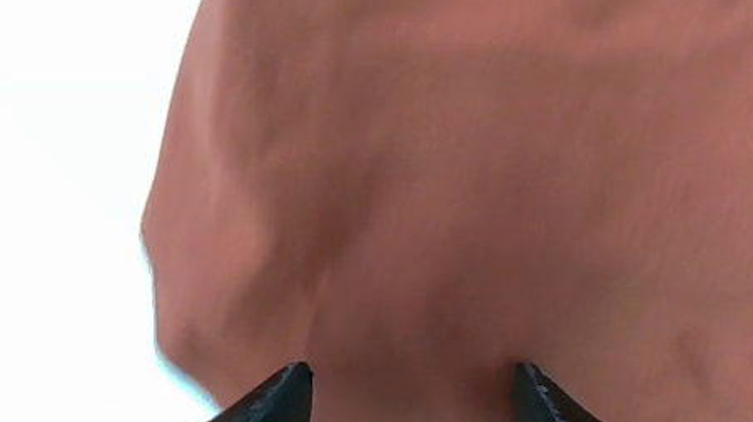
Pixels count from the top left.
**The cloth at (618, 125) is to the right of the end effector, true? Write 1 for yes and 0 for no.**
1

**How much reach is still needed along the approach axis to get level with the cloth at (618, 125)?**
3.4 cm

